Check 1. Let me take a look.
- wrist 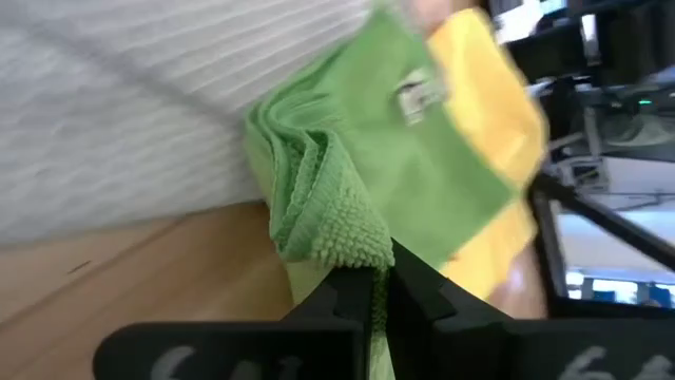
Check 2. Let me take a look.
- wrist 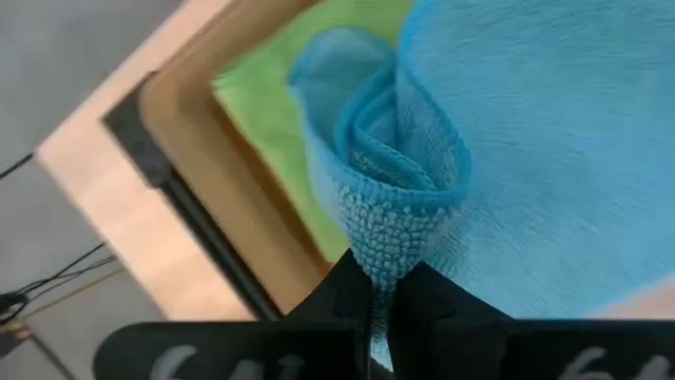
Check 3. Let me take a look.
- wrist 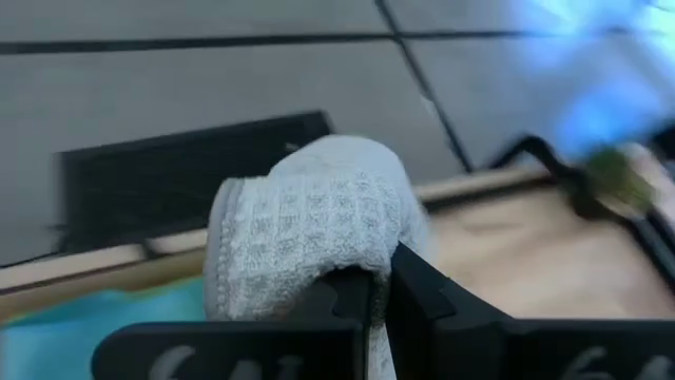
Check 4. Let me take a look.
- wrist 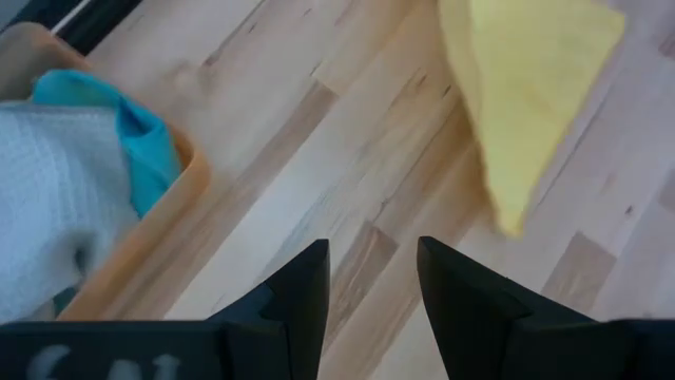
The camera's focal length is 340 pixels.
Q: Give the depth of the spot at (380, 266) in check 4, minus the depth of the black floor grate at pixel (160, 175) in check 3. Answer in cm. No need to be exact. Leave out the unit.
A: -39
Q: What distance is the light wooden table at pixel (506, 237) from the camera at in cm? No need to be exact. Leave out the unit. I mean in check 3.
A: 50
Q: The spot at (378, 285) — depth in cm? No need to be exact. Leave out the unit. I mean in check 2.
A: 8
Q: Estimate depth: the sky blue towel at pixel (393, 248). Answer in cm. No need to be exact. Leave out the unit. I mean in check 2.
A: 8
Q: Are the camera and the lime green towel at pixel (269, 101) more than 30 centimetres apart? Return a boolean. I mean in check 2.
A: false
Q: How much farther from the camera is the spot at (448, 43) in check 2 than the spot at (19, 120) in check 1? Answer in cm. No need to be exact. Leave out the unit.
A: 7
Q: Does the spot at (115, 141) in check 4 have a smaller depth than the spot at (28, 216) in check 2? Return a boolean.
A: true
